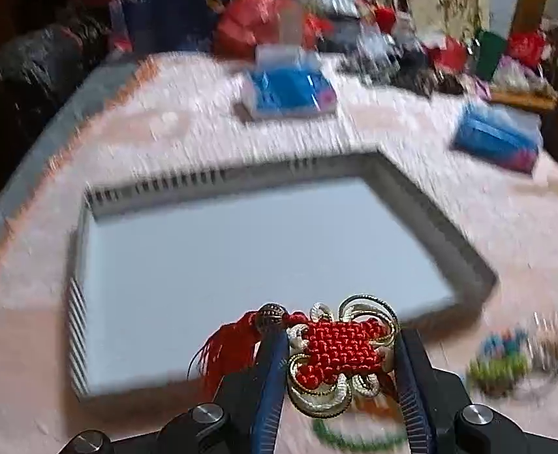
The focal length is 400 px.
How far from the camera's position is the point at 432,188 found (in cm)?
46.2

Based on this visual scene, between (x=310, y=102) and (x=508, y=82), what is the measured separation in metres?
1.899

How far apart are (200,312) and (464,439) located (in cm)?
26.4

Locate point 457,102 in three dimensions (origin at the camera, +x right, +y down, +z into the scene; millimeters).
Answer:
(346, -252, 716)

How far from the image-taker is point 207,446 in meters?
0.073

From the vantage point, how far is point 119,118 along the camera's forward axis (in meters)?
0.583

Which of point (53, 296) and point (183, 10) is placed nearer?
point (53, 296)

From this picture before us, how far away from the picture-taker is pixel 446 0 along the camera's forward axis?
253.2 cm

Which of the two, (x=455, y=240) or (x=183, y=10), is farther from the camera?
(x=183, y=10)

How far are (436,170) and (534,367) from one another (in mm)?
299

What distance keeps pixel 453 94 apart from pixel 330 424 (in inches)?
28.45

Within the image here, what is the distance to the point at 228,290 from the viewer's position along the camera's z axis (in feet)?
1.080

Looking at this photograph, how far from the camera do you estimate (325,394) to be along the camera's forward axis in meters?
0.114

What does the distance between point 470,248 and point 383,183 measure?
0.476 feet

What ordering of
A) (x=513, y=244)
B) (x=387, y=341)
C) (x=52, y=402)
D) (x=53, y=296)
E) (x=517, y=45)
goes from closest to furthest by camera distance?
(x=387, y=341)
(x=52, y=402)
(x=53, y=296)
(x=513, y=244)
(x=517, y=45)

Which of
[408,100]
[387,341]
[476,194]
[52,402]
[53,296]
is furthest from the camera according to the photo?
[408,100]

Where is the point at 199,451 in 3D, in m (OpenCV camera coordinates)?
(-0.017, 0.043, 0.069)

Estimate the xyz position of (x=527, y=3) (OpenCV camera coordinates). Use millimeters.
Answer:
(2076, -2014, 2622)

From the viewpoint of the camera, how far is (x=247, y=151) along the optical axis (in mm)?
511

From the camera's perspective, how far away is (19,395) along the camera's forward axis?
0.241 metres

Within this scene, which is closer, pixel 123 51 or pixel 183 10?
pixel 183 10

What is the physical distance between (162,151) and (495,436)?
19.85 inches

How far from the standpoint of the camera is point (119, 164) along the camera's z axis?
1.579 ft
